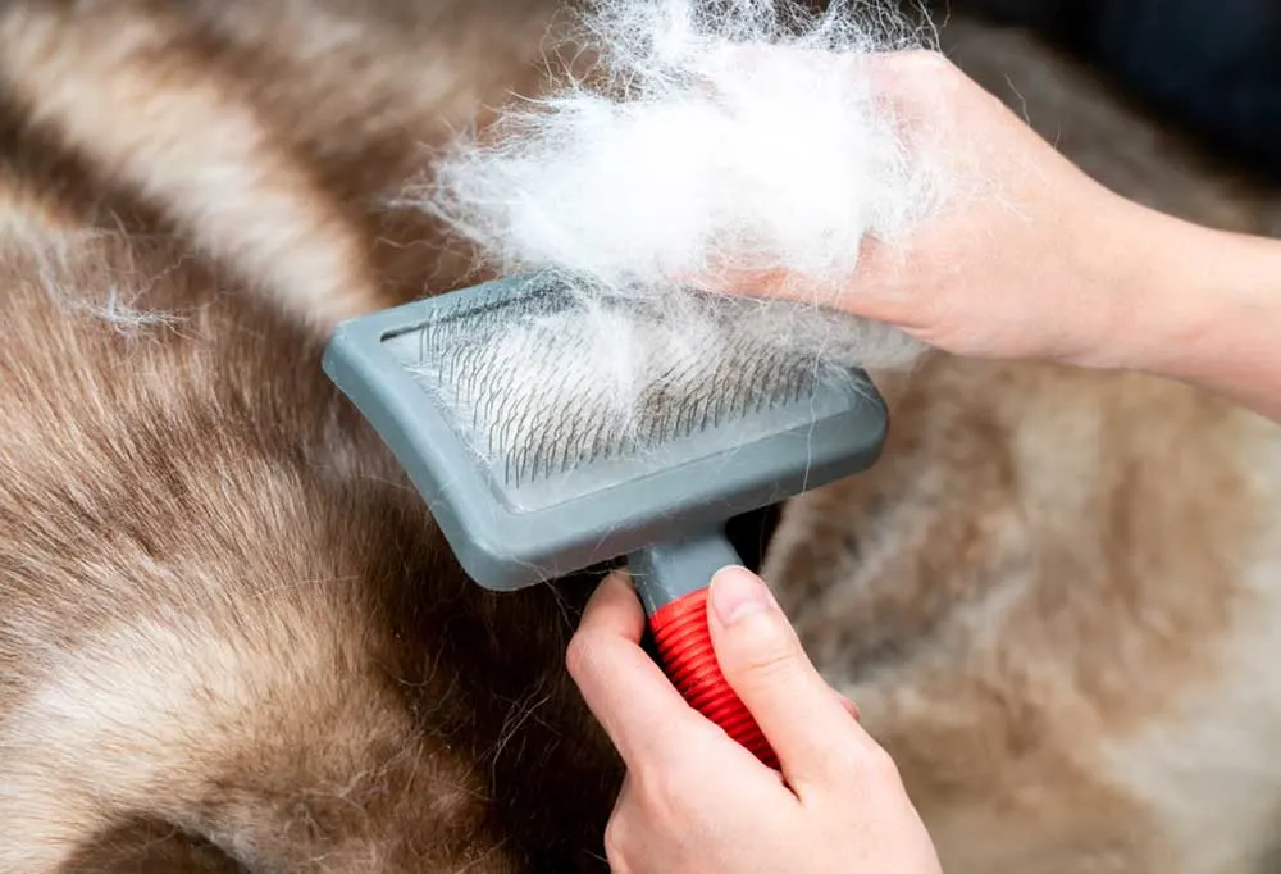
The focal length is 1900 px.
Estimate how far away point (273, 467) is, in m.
0.471
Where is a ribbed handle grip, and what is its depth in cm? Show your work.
Location: (703, 672)
Edge pixels: (664, 605), (775, 769)
Size in pixels = √((775 − 664)² + (769 − 605)²) = 198 px
True size ≈ 4.6 cm
Distance from the camera = focal length × true size ÷ size in pixels = 1900 × 4.6 ÷ 198 = 44.1 cm
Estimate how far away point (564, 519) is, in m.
0.425
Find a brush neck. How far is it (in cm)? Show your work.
Location: (679, 567)
Edge pixels: (636, 587), (729, 542)
Size in pixels = √((729 − 636)² + (587 − 542)²) = 103 px
True size ≈ 2.4 cm
Distance from the camera = focal length × true size ÷ size in pixels = 1900 × 2.4 ÷ 103 = 44.3 cm
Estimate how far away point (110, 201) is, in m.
0.512
